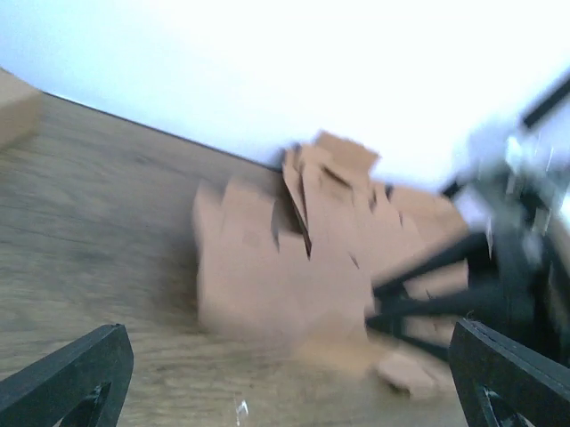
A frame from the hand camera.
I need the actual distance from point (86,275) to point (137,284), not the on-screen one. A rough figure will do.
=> About 5 cm
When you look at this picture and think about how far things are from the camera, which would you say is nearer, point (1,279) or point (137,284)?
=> Point (1,279)
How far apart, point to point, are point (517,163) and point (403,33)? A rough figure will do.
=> About 55 cm
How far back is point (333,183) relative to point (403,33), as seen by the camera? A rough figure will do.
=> About 14 cm
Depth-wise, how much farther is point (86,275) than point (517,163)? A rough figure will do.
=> About 22 cm
